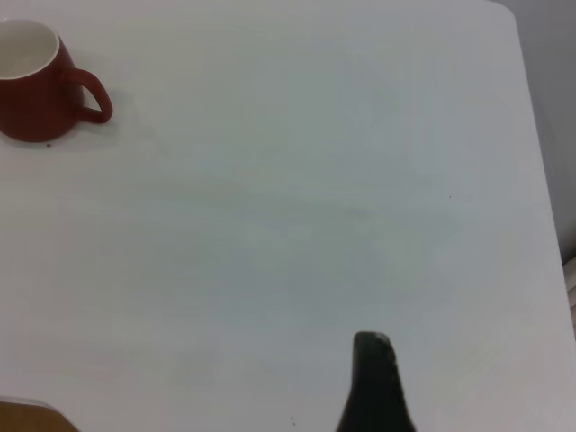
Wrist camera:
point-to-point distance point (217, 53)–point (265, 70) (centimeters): 6.1
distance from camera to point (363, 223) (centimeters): 54.3
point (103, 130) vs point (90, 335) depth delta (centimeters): 10.4
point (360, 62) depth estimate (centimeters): 64.9
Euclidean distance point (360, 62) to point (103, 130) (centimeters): 30.3
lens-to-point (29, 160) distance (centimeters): 54.5
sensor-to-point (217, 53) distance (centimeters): 63.7
